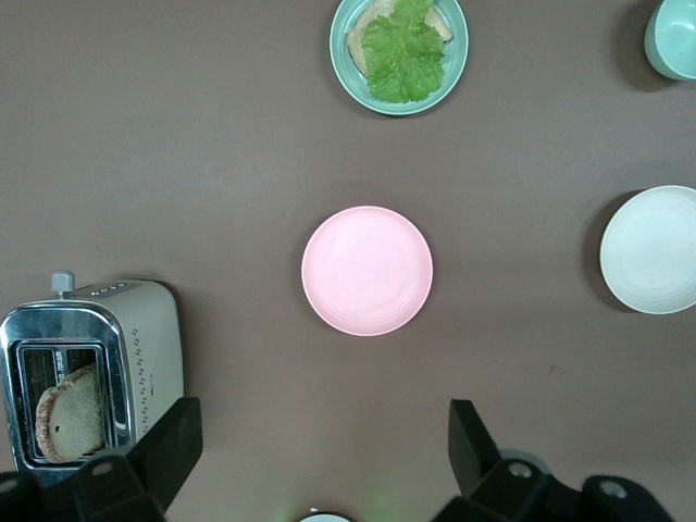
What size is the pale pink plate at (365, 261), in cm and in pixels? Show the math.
True size ≈ 19.9 cm
Edge pixels: (302, 271), (432, 271)
Size in pixels = 432 − 302 = 130 px
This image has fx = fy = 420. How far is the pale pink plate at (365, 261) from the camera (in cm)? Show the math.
Distance = focal length × true size / size in pixels = 420 × 19.9 / 130 = 64.3 cm
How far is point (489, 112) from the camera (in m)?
0.633
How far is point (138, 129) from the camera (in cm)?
63.5
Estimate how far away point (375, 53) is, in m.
0.587
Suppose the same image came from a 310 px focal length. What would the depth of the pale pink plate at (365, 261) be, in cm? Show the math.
Distance = focal length × true size / size in pixels = 310 × 19.9 / 130 = 47.5 cm
